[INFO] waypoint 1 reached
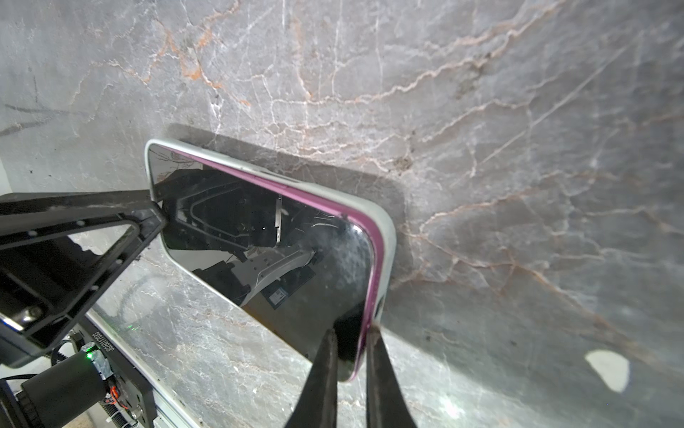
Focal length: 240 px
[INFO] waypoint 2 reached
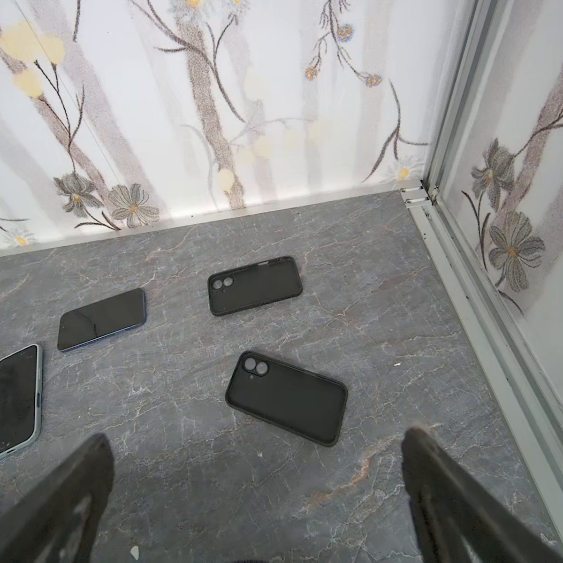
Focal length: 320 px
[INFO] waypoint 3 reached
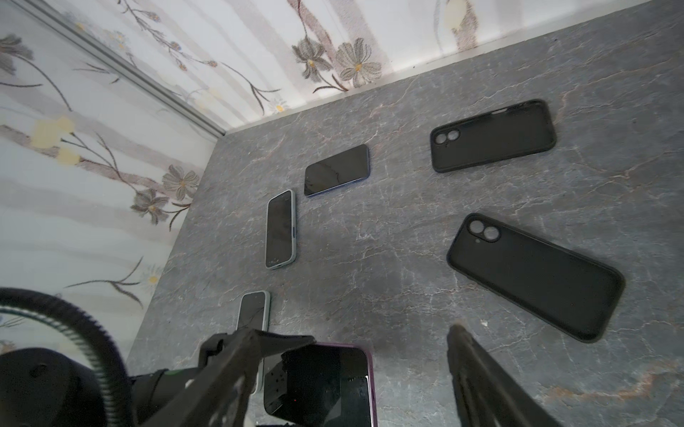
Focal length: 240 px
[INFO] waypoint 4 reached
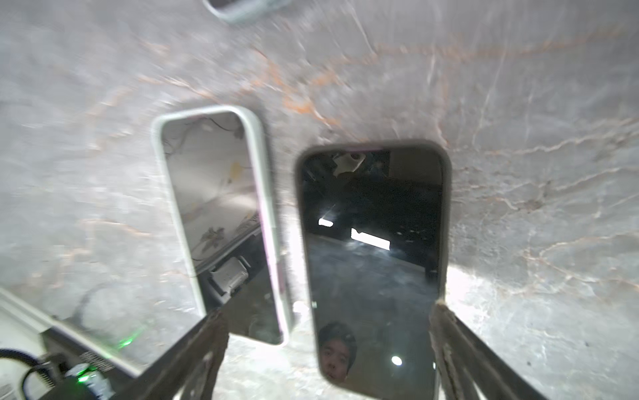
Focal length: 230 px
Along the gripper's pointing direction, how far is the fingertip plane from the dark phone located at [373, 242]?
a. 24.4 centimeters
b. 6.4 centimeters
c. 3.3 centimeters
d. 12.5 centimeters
c.
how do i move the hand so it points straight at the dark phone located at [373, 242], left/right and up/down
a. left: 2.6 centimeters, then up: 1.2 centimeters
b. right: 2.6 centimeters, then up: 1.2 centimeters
b.
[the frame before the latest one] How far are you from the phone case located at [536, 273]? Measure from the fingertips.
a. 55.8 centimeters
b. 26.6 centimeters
b.
